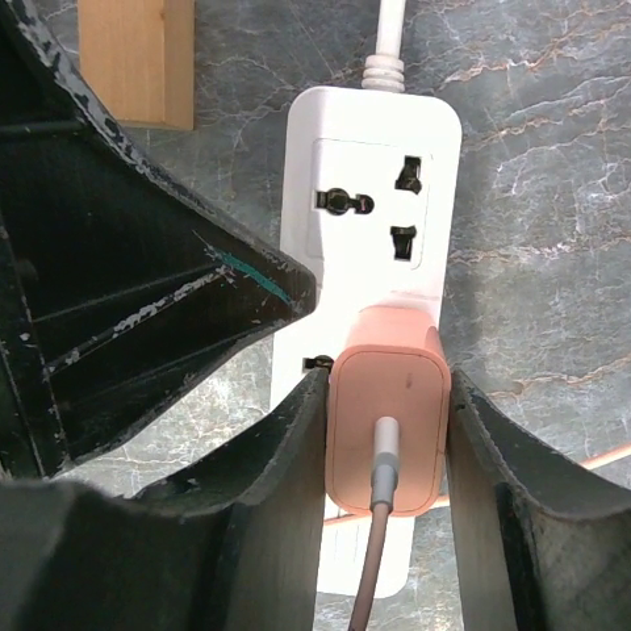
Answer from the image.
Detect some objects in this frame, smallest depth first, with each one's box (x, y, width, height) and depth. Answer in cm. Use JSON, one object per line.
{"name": "white power strip", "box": [271, 87, 190, 510], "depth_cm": 15.9}
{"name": "wooden block", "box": [78, 0, 117, 130], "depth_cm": 16.0}

